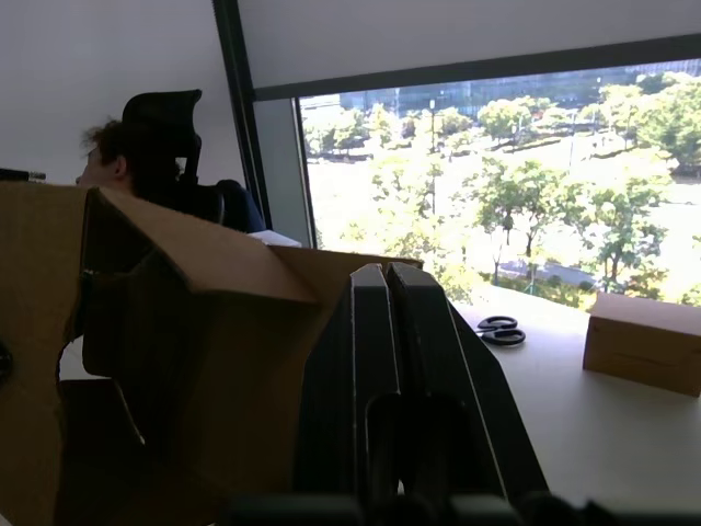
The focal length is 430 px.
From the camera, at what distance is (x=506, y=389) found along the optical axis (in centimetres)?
6.5

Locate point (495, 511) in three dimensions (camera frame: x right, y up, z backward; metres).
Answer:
(0.018, -0.030, -0.051)

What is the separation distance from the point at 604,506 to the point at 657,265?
3.636ft

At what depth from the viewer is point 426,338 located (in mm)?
68

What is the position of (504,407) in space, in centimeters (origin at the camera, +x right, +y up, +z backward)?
(2.3, -2.1, -6.2)

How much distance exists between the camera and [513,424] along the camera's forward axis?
61 millimetres

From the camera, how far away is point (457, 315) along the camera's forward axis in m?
0.076

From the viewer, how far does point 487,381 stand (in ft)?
0.212

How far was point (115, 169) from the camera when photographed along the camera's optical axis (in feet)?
3.042

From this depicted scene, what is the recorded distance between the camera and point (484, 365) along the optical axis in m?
0.067

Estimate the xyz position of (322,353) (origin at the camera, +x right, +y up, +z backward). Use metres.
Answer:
(-0.004, -0.015, -0.069)

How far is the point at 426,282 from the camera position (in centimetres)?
8.2

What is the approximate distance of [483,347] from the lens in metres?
0.070
